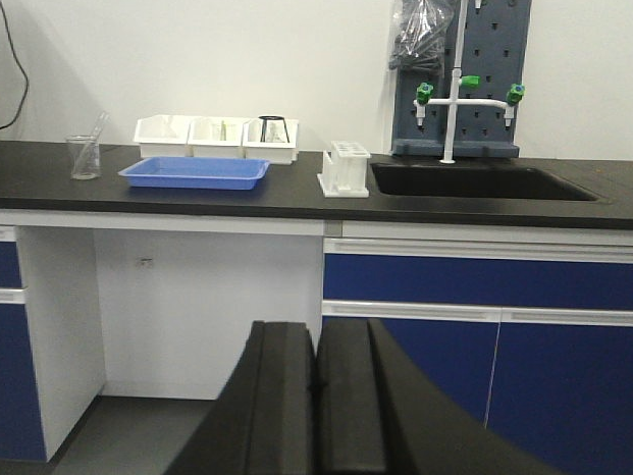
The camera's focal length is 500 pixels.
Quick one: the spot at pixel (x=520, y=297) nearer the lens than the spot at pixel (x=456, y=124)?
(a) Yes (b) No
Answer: (a) Yes
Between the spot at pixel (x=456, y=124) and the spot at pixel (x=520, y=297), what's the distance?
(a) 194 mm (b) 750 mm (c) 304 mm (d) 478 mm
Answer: (b) 750 mm
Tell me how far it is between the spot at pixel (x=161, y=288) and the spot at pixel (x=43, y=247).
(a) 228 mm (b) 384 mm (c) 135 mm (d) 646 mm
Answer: (b) 384 mm
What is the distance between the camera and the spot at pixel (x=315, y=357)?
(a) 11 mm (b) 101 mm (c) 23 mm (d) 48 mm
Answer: (b) 101 mm
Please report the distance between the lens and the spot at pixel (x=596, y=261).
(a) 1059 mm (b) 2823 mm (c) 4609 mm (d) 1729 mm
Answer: (a) 1059 mm
